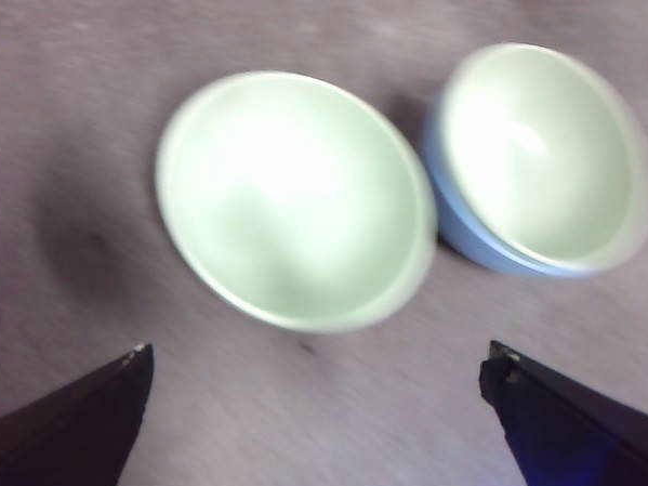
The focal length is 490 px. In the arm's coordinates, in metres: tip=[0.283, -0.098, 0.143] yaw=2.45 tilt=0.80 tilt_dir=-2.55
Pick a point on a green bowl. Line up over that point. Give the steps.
Green bowl: at (294, 194)
Where the gripper would land: (247, 412)
Error right in the image ~ 0.021 m
Error up in the image ~ 0.130 m
Image right, in the arm's axes = (cos(yaw), sin(yaw)) = (cos(2.45), sin(2.45)) = (-0.770, 0.638)
Image up, in the arm's axes = (-sin(yaw), cos(yaw)) = (-0.638, -0.770)
Move = error right * image right + error up * image up = 0.021 * (-0.770, 0.638) + 0.130 * (-0.638, -0.770) = (-0.099, -0.087) m
New position = tip + move = (0.283, -0.098) + (-0.099, -0.087) = (0.184, -0.185) m
Length of the move = sqrt((-0.099)**2 + (-0.087)**2) = 0.132 m
Lined up before moving (within 0.02 m)? 0.132 >= 0.02, so no
